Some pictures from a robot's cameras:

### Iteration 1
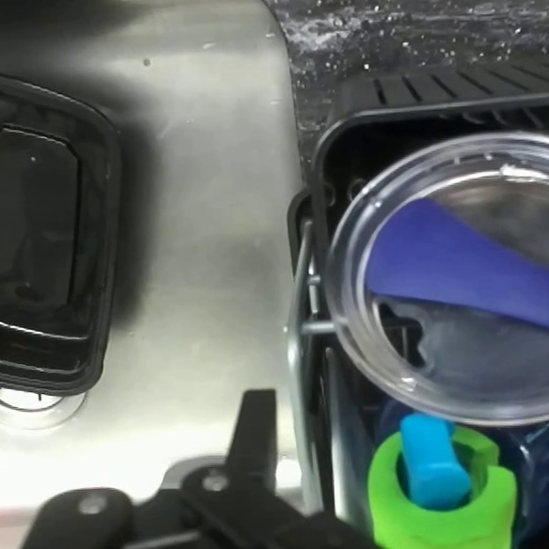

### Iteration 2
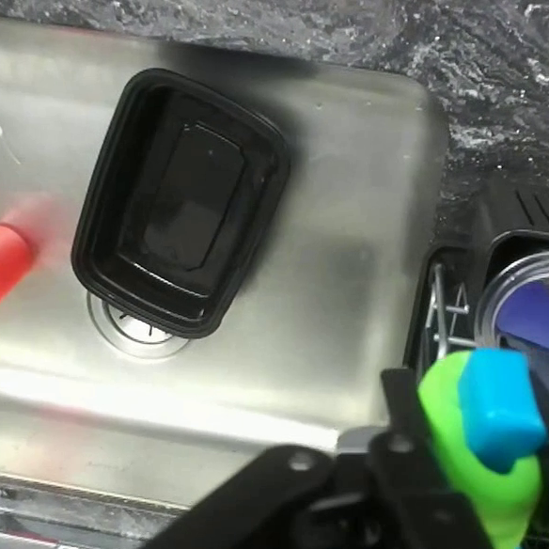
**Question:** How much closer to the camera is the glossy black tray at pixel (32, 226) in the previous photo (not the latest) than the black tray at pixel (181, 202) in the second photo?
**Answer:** 14.0 cm

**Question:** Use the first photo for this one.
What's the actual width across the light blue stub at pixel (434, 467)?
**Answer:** around 1.4 cm

